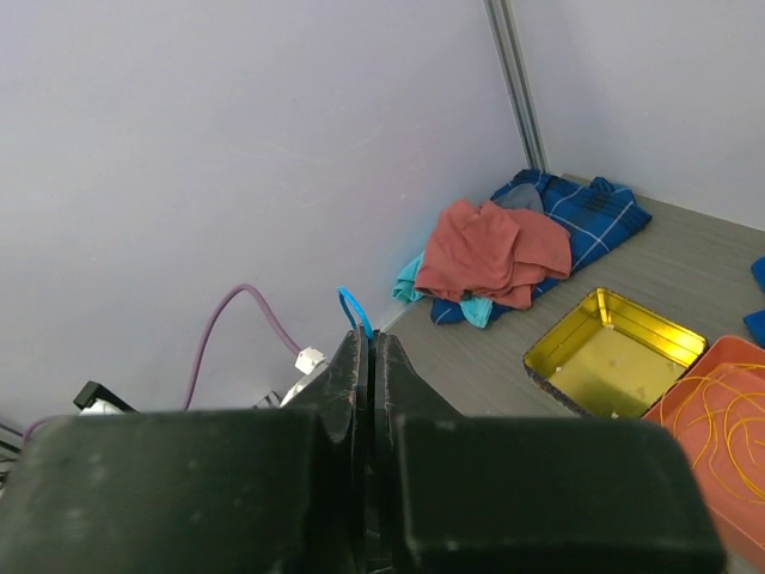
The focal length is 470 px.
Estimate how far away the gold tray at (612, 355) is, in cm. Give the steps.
Physical size ≈ 17.9 cm
Edges: (564, 404), (655, 313)
Size in the image = √((655 - 564)² + (404 - 313)²) = 129 px
Depth = focal length × physical size / size in the image = 470 × 17.9 / 129 = 65.2 cm
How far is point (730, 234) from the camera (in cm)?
71.3
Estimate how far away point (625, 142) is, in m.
0.791
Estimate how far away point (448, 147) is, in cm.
87.7
